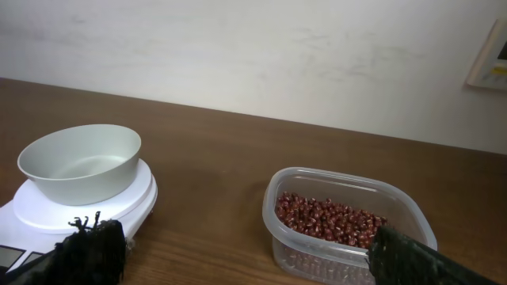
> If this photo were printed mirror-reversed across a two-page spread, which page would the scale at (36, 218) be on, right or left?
right
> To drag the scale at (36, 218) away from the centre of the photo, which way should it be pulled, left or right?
left
